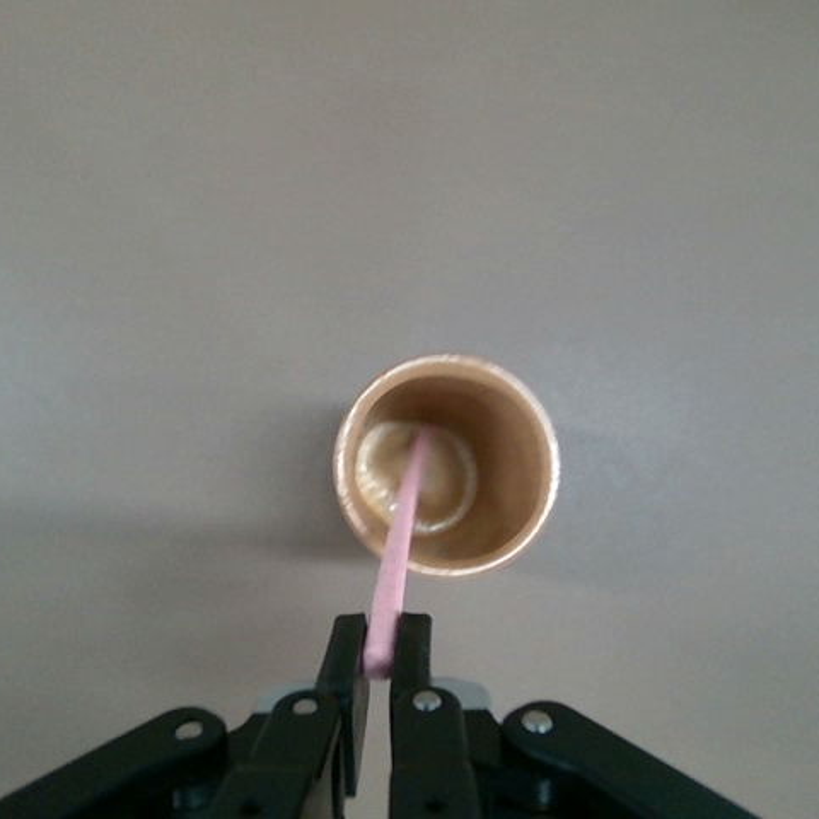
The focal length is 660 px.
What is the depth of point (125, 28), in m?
0.363
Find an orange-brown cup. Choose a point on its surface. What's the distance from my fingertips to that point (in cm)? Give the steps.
Where the fingertips would meet: at (382, 652), depth ≈ 16.4 cm
Orange-brown cup: at (487, 493), depth ≈ 30.0 cm
Forward = object depth − fingertip depth = 30.0 − 16.4 = 13.6 cm
Right of the fingertips ≈ 3.9 cm
Down from the fingertips ≈ -2.3 cm
Straight-line distance = √(forward² + right² + down²) = √(13.6² + 3.9² + (-2.3)²) = 14.3 cm
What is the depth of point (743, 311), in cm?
37.3
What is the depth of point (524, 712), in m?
0.112
